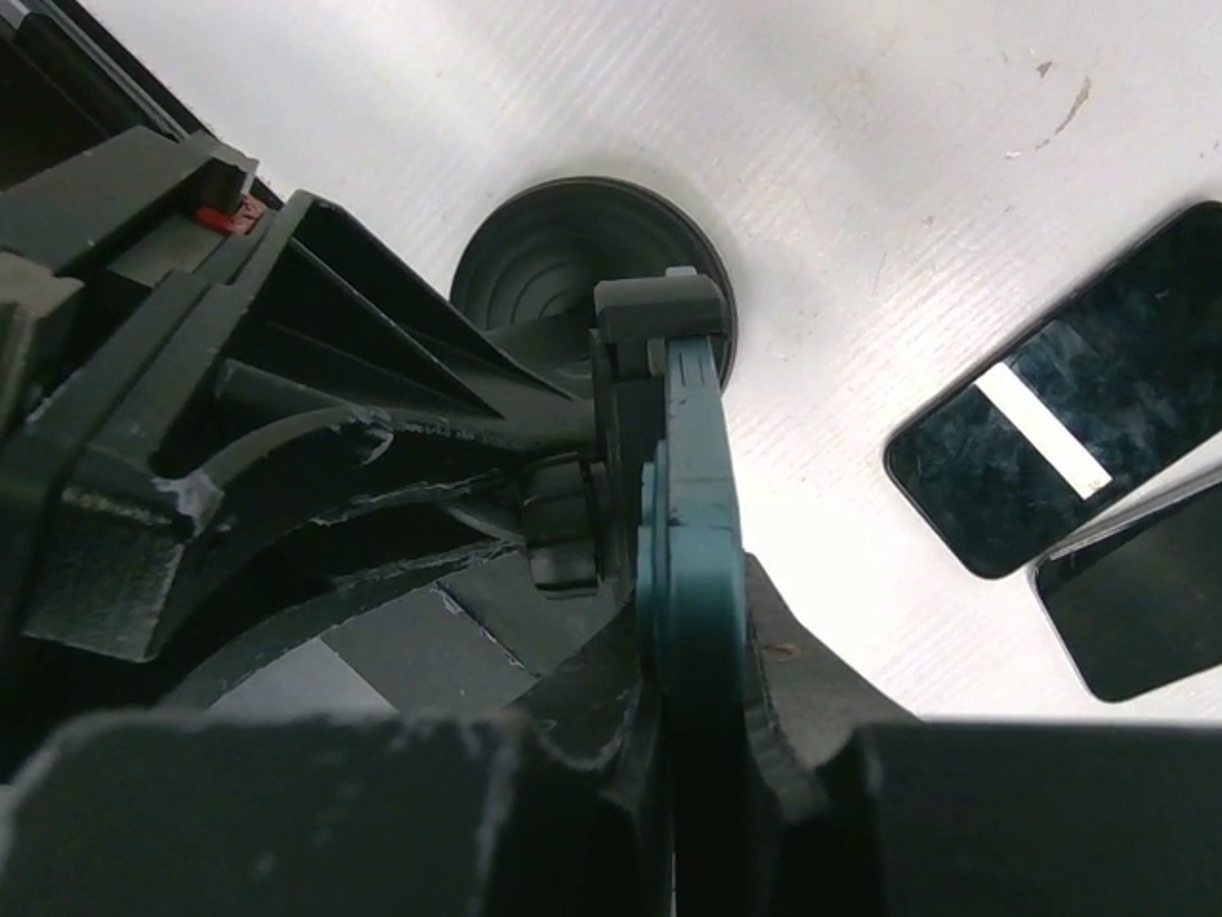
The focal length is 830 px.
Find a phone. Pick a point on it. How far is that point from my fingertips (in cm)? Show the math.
Where the fingertips would meet: pixel (708, 564), depth ~ 14.9 cm
Phone: pixel (1188, 333), depth ~ 28.6 cm
Ahead = object depth - fingertip depth = 28.6 - 14.9 = 13.7 cm
Right of the fingertips ~ 16.7 cm
Down from the fingertips ~ -6.4 cm
Distance = sqrt(ahead**2 + right**2 + down**2) = sqrt(13.7**2 + 16.7**2 + (-6.4)**2) = 22.5 cm
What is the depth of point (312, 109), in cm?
31.7
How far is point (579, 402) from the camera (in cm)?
19.9
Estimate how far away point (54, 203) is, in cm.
10.2
